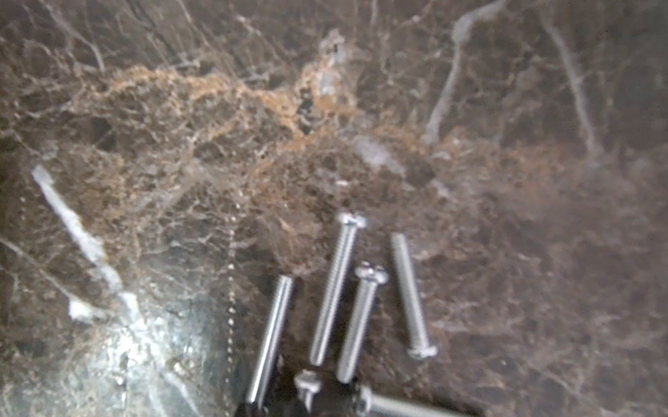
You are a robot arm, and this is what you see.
<question>Is the surface at (x=569, y=159) at less than 5 cm from the camera? (Y/N)</question>
<answer>N</answer>
<question>Where along the depth axis is the surface at (x=179, y=369), counting from the camera? (Unit: cm)</question>
<answer>10.2</answer>
<question>Estimate the distance between the camera and the surface at (x=341, y=326). (Unit: cm)</question>
<answer>10.7</answer>
